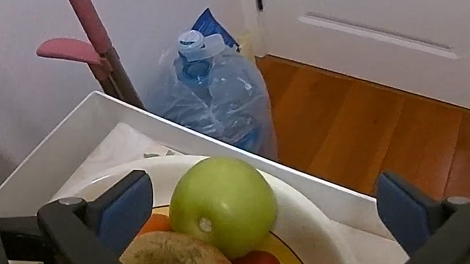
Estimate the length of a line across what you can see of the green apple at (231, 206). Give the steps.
Real size ≈ 5.1 cm
Edges: (178, 180), (271, 227)
Size in pixels = √((271 − 178)² + (227 − 180)²) = 104 px
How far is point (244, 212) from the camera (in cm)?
19.6
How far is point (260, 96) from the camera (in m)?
0.902
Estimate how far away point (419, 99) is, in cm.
132.0
